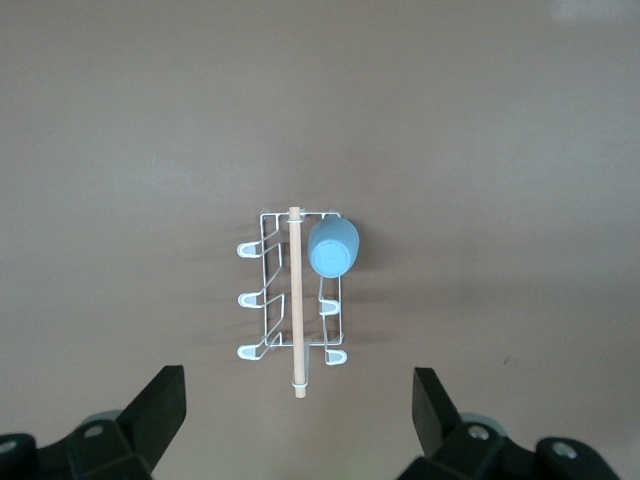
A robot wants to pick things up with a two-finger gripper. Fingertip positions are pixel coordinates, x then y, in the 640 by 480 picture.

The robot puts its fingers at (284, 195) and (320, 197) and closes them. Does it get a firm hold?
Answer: No

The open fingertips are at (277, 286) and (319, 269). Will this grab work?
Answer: Yes

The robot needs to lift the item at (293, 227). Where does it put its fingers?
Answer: [[286, 300], [310, 299]]

